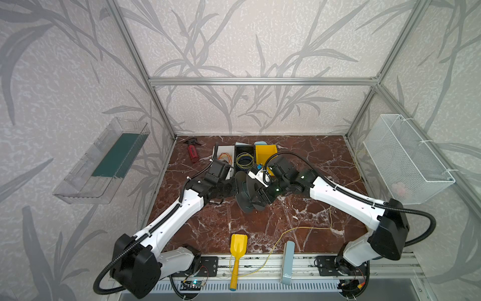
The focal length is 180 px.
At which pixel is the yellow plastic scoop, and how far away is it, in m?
(239, 242), 0.802 m
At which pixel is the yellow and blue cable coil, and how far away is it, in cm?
(245, 161), 108.6 cm
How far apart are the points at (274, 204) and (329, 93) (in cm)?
69.2
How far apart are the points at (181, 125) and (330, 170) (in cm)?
97.1
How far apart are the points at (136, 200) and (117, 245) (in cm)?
56.2
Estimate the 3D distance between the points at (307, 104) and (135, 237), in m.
1.030
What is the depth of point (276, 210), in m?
0.913
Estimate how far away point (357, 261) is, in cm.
61.1
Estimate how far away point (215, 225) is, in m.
0.864
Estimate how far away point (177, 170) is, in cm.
106.3
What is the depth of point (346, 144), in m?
1.202
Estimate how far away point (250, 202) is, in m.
0.716
